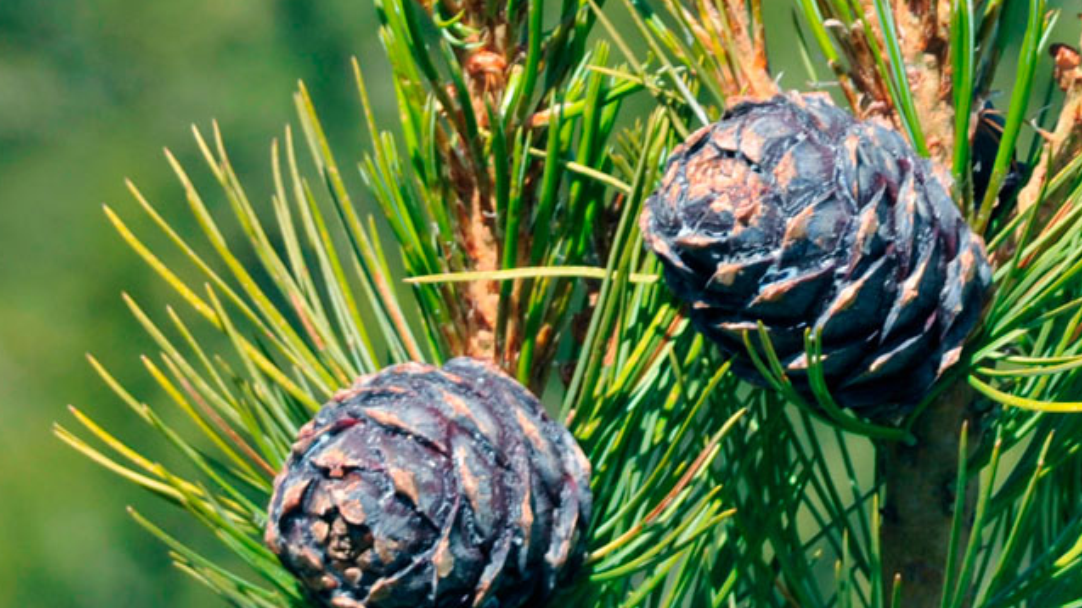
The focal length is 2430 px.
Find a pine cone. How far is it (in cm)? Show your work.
Location: (821, 248)
Edges: (675, 153), (960, 343)
Apparent size = √((960 − 675)² + (343 − 153)²) = 343 px
Actual size ≈ 6.2 cm
Distance from the camera = focal length × actual size / apparent size = 2430 × 6.2 / 343 = 43.9 cm
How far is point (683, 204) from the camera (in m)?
0.438
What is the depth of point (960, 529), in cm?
49.3
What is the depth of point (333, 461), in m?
0.471
